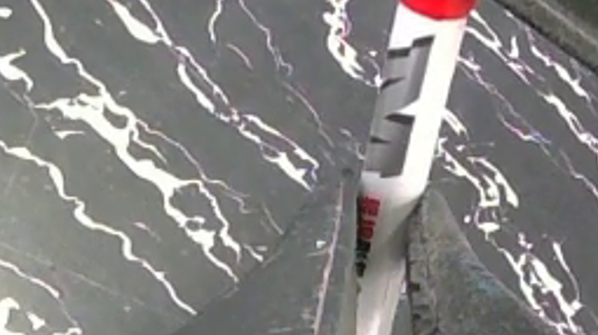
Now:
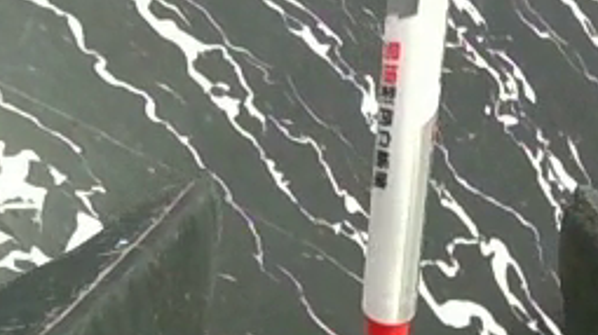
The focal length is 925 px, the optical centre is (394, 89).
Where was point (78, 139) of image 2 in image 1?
[57, 283]
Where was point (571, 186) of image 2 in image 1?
[554, 288]
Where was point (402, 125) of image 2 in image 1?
moved
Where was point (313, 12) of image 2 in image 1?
[289, 139]
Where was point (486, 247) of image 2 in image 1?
out of view
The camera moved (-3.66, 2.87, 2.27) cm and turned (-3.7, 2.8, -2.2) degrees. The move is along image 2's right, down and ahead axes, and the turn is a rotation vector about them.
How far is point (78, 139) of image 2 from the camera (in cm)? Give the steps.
Same point in image 1: (57, 283)
Lens distortion: small
Corrected for the turn = (57, 283) rotated by (3.7, -2.8, 2.2) degrees = (3, 211)
Shift in x = 3 - 78 = -75 px
Pixels from centre = 3 - 394 = -391 px
Depth = (focal length · move right - pixels from centre · move ahead) / shift = (925 · (-3.66) - (-391) · 2.27) / (-75) = (-3385.5 - (-887.57)) / (-75) = -2497.93 / (-75) = 33.3 cm
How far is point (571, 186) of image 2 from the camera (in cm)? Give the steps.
Same point in image 1: (554, 288)
Lens distortion: small
Corrected for the turn = (554, 288) rotated by (3.7, -2.8, 2.2) degrees = (500, 230)
Shift in x = 500 - 571 = -71 px
Pixels from centre = 500 - 394 = 106 px
Depth = (focal length · move right - pixels from centre · move ahead) / shift = (925 · (-3.66) - 106 · 2.27) / (-71) = (-3385.5 - 240.62) / (-71) = -3626.12 / (-71) = 51.1 cm
